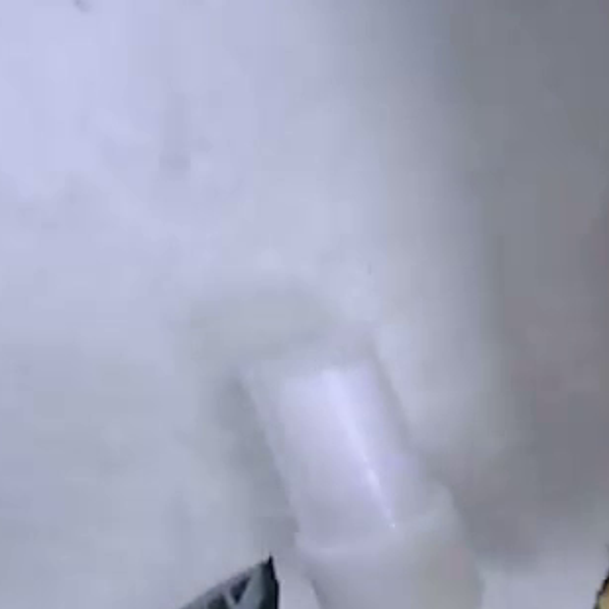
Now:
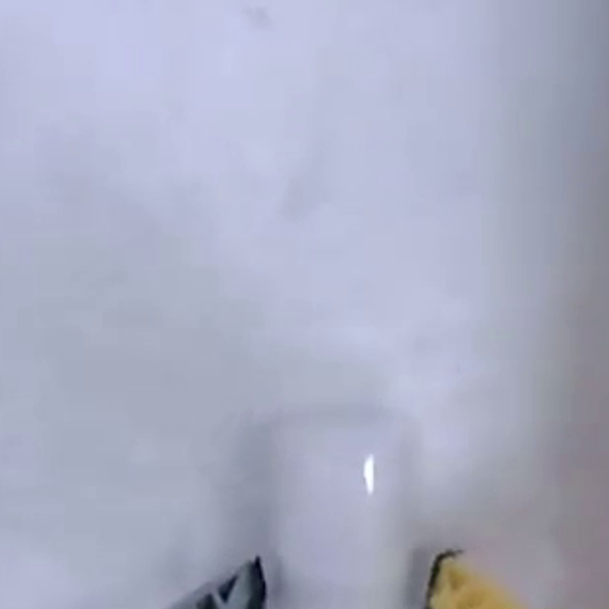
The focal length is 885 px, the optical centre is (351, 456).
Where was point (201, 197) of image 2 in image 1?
[102, 202]
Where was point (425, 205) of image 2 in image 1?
[292, 145]
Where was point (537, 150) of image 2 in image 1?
[371, 62]
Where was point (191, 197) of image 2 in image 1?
[94, 204]
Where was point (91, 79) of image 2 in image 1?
out of view
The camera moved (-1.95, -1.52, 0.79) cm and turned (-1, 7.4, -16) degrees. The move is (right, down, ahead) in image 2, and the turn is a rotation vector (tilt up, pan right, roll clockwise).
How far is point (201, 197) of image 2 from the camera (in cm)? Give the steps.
In image 1: (102, 202)
Lens distortion: small
Corrected for the turn = (102, 202) rotated by (1, -7.4, 16) degrees = (60, 97)
Disparity in x = 60 - 201 = -141 px
Pixels from centre = 60 - 351 = -291 px
Depth = (focal length · move right - pixels from centre · move ahead) / disparity = (885 · (-1.95) - (-291) · 0.79) / (-141) = (-1725.75 - (-229.89)) / (-141) = -1495.86 / (-141) = 10.6 cm
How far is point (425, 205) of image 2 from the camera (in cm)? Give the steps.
In image 1: (292, 145)
Lens distortion: small
Corrected for the turn = (292, 145) rotated by (1, -7.4, 16) degrees = (269, 104)
Disparity in x = 269 - 425 = -156 px
Pixels from centre = 269 - 351 = -82 px
Depth = (focal length · move right - pixels from centre · move ahead) / disparity = (885 · (-1.95) - (-82) · 0.79) / (-156) = (-1725.75 - (-64.78)) / (-156) = -1660.97 / (-156) = 10.6 cm
